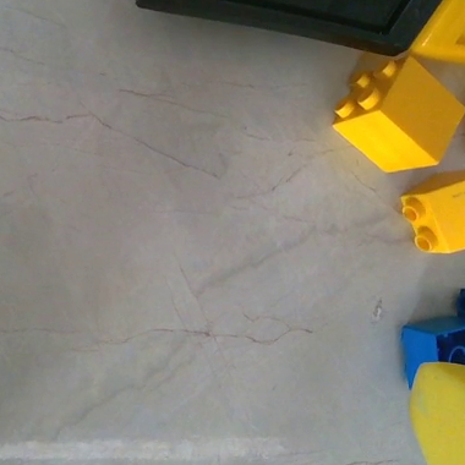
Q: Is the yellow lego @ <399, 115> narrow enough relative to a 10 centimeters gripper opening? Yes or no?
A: yes
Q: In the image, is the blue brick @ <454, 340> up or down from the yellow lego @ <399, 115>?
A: down
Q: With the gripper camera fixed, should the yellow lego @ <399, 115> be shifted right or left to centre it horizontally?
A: left
